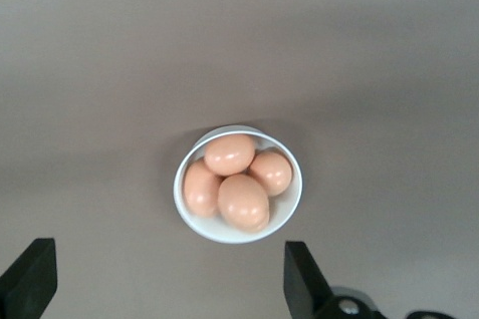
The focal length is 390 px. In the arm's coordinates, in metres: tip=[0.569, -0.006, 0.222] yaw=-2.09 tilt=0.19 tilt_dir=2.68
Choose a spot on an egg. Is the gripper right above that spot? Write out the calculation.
Egg: pixel (244, 202)
Spot straight below the gripper: (183, 100)
Offset right in the image ≈ 0.051 m
Offset up in the image ≈ -0.067 m
Image right, in the arm's axes = (cos(yaw), sin(yaw)) = (cos(-2.09), sin(-2.09)) = (-0.496, -0.868)
Image up, in the arm's axes = (-sin(yaw), cos(yaw)) = (0.868, -0.496)
Move = offset right × image right + offset up × image up = 0.051 × (-0.496, -0.868) + (-0.067) × (0.868, -0.496) = (-0.083, -0.011) m
Goal = tip + move = (0.569, -0.006) + (-0.083, -0.011) = (0.486, -0.017) m
Length of the move = √((-0.083)² + (-0.011)²) = 0.084 m
Lined up (within 0.02 m)? 0.084 ≥ 0.02, so no
